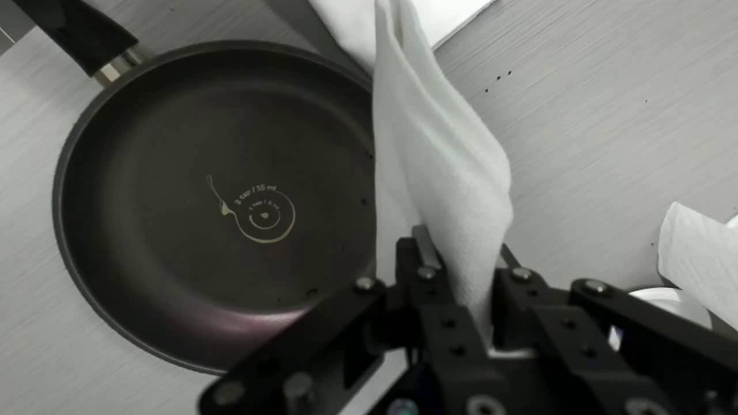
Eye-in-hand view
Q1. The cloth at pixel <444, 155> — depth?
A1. About 5.5 inches.

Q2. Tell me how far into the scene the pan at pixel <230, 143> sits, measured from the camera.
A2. About 14.9 inches.

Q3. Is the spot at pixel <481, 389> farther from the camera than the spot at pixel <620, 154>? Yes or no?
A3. No.

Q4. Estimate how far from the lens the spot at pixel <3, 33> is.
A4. About 13.0 inches.

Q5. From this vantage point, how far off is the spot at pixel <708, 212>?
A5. About 19.6 inches.

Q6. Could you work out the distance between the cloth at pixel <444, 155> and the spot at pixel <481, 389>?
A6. About 3.2 inches.

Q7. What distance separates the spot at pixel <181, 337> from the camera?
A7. About 15.9 inches.

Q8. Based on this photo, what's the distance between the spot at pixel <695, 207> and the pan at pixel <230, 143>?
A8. About 20.4 inches.

